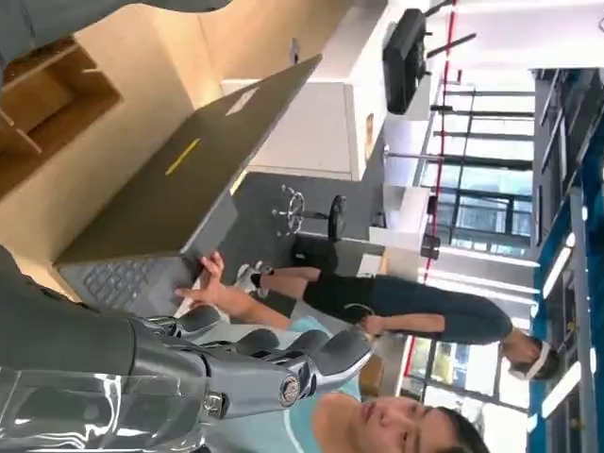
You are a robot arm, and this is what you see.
farther from camera: the point at 279,291 or the point at 82,190?
Options: the point at 279,291 | the point at 82,190
Answer:
the point at 279,291
How far from the camera would you say the point at 401,410 is?
Options: 75.9 cm | 161.2 cm
Answer:
75.9 cm
If you measured from the camera, would the point at 48,240 or the point at 129,282 be closer?
Options: the point at 48,240 | the point at 129,282
Answer:
the point at 48,240
Depth of the point at 48,228 from the viewer?
Options: 45.2 cm | 30.3 cm
Answer:
45.2 cm
